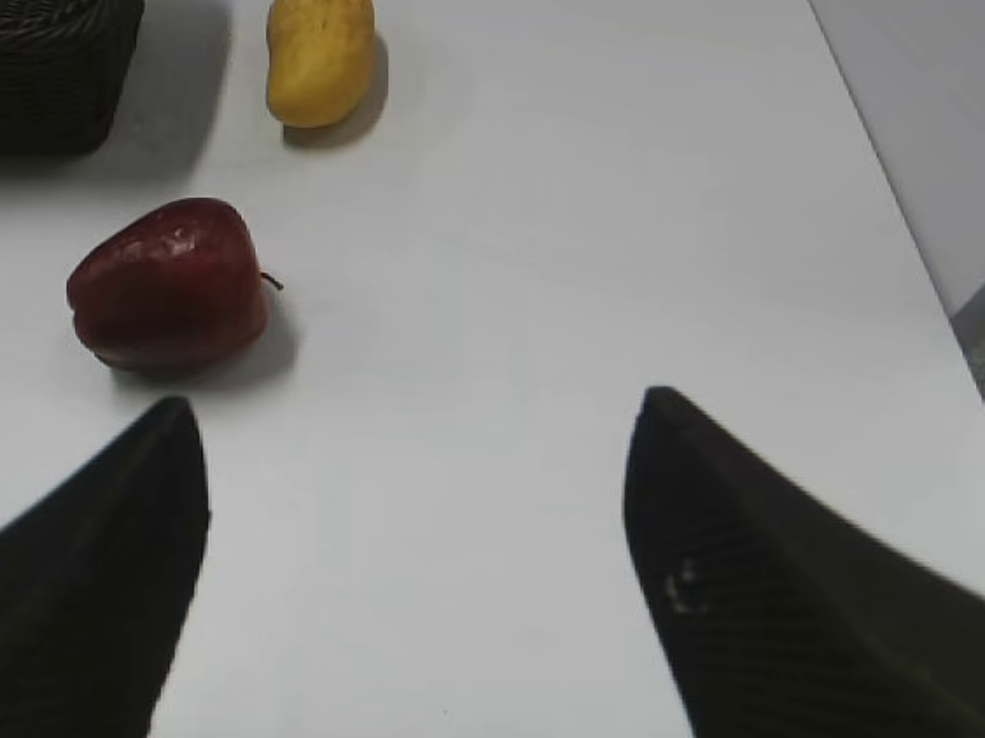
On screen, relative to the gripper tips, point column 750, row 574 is lower.
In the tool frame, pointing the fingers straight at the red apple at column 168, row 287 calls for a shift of 9.6 centimetres left and 6.8 centimetres down.
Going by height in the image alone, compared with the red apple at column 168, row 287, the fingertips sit lower.
